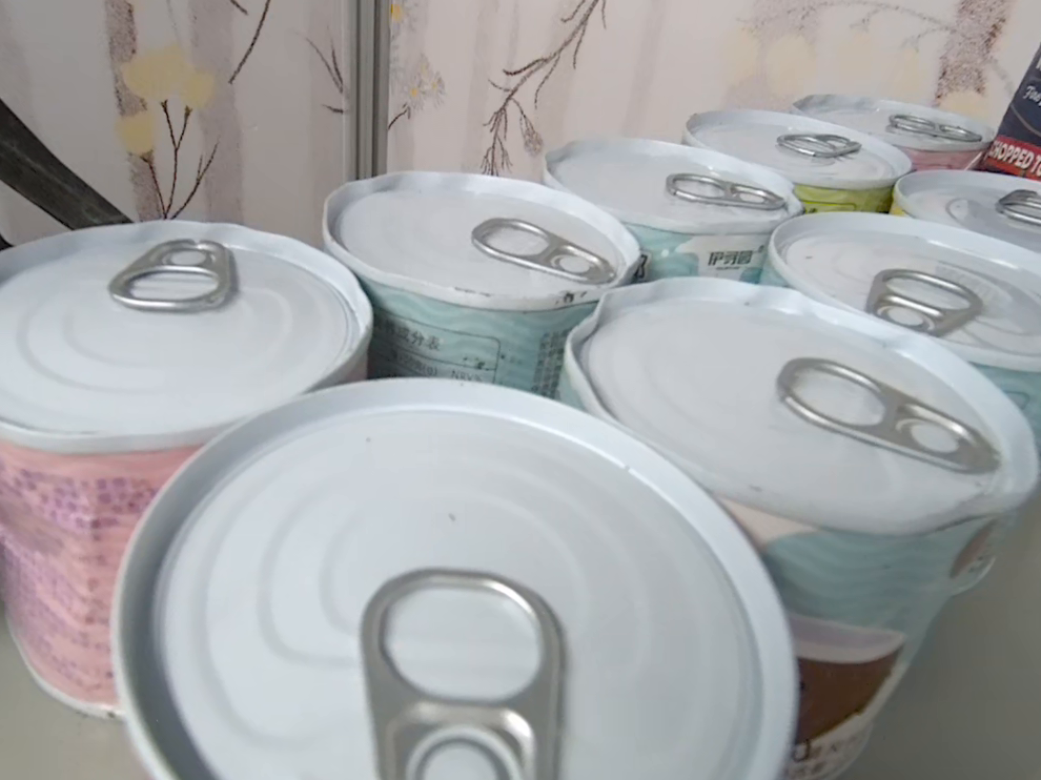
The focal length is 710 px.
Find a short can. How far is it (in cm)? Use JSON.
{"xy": [844, 171], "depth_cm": 23.2}
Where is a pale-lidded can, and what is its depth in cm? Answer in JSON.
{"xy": [705, 206], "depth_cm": 19.8}
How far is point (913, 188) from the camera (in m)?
0.22
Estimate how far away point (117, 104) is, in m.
0.66
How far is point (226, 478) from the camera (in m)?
0.09
